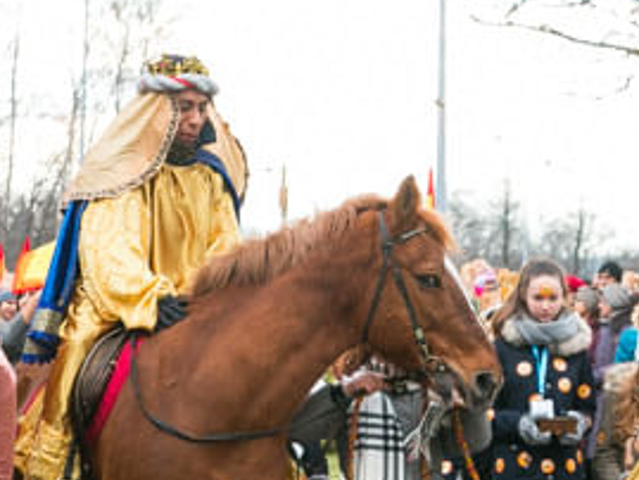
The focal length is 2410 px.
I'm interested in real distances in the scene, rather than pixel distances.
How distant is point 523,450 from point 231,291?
13.8 ft

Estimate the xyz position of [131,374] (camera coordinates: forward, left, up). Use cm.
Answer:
(883, 69, -49)

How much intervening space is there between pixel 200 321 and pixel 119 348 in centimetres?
38

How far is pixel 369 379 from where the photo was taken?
869 cm

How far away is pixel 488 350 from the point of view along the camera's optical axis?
846 cm

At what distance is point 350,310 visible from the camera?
28.2ft

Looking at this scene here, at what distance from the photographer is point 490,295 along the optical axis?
55.4 feet

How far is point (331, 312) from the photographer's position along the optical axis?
861cm

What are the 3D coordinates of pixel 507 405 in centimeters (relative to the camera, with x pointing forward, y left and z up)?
(1275, -99, -87)

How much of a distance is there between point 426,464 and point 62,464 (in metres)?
1.36

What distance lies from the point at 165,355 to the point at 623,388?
5466 mm

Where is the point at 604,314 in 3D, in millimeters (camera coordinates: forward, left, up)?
(21221, -2499, -659)

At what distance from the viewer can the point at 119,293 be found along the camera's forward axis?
8987 mm

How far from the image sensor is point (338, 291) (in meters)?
8.59

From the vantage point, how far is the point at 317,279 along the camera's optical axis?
340 inches

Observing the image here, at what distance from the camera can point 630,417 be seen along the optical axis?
13.7 m

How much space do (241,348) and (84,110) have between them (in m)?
47.3

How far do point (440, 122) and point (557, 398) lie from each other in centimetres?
2844
